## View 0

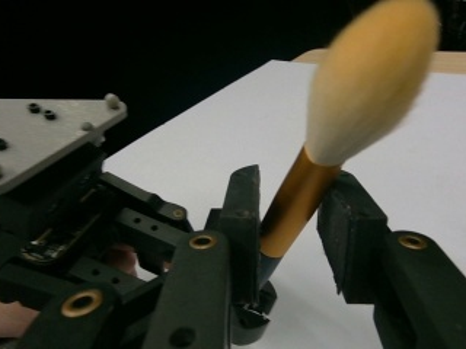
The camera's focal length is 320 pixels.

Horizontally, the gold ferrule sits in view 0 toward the right.
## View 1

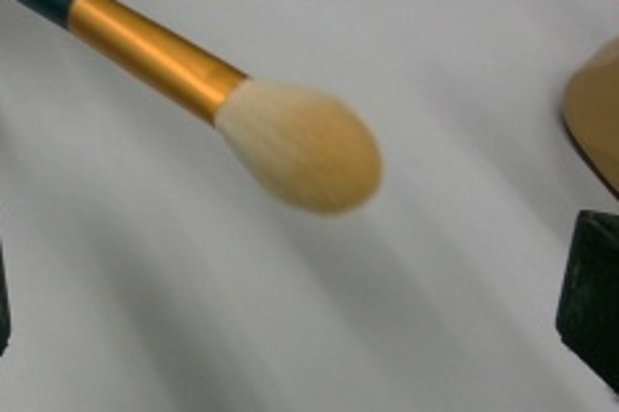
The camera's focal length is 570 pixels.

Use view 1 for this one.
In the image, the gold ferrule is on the left.
